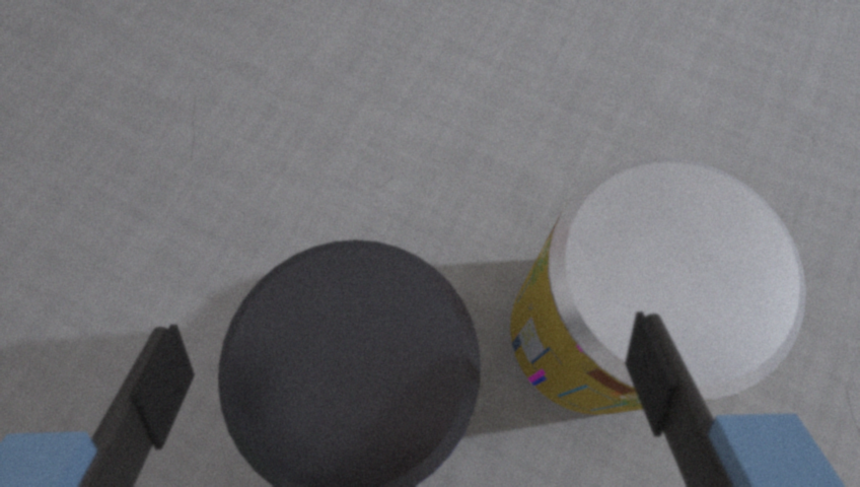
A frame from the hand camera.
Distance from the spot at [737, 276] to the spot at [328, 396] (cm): 12.0
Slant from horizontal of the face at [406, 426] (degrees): 0
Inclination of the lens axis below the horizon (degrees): 71
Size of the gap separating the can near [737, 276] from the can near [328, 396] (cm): 2.5
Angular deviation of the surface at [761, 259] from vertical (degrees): 90
